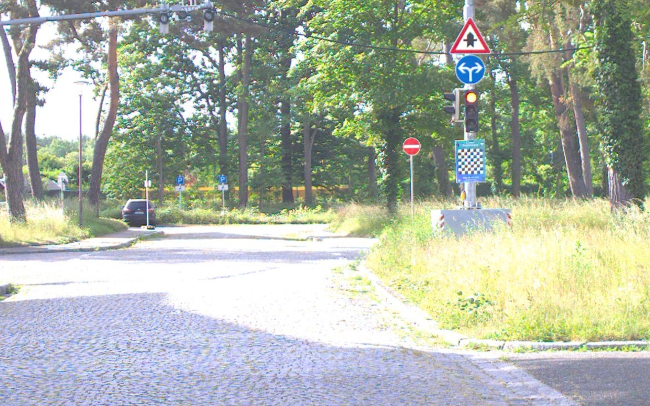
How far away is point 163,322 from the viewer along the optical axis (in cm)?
2177

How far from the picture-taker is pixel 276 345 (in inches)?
726

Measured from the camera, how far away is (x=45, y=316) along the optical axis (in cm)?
2420

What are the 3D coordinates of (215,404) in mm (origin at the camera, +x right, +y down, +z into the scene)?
(-768, 1409, 13303)

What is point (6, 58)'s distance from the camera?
2434 inches

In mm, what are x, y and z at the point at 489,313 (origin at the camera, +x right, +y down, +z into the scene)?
(1833, 1231, 21227)

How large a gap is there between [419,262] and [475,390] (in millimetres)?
15021

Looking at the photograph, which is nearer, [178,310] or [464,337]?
[464,337]

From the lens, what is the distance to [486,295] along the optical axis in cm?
2169

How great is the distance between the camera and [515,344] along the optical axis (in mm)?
19291

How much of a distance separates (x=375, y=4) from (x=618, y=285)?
44753mm

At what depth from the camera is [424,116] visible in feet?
225

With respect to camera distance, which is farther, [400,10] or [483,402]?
[400,10]

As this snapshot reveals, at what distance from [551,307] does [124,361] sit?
17.3 feet

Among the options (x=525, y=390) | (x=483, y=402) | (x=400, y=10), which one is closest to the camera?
(x=483, y=402)

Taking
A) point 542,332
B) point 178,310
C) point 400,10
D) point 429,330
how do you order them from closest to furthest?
point 542,332 → point 429,330 → point 178,310 → point 400,10

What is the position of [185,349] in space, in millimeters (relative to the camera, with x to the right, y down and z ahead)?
(-1331, 1388, 18037)

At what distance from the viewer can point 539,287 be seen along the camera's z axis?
2018cm

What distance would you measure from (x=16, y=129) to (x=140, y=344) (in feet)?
145

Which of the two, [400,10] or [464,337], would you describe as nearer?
[464,337]

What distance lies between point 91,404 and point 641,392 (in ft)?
13.7

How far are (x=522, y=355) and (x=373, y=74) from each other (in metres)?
47.4

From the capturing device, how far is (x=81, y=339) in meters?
19.6
